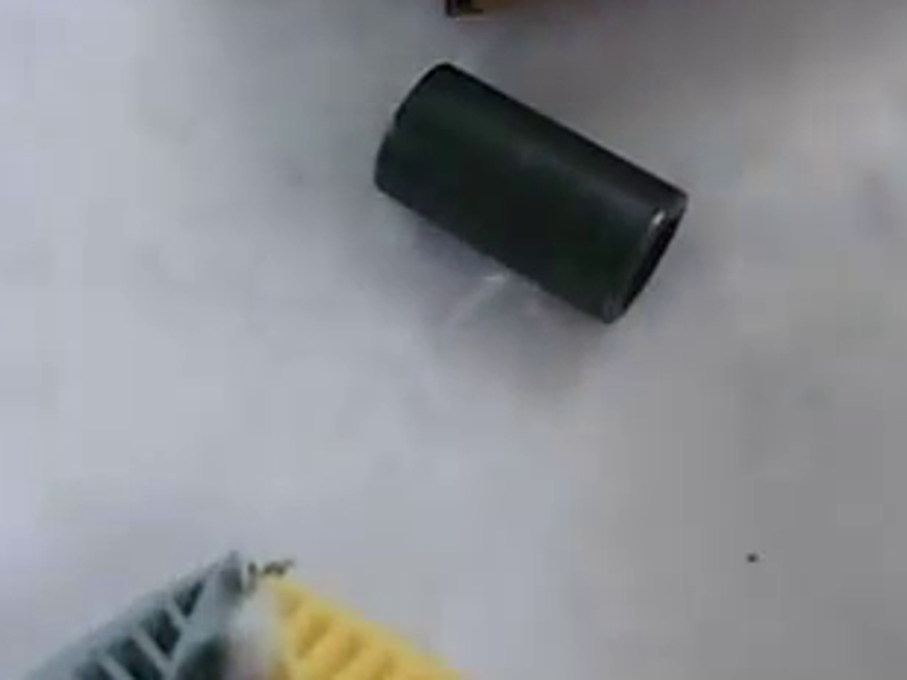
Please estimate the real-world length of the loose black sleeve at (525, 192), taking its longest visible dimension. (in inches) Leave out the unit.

1.5

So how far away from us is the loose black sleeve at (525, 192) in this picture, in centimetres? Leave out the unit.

16.4

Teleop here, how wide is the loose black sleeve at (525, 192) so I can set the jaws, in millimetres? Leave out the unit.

18

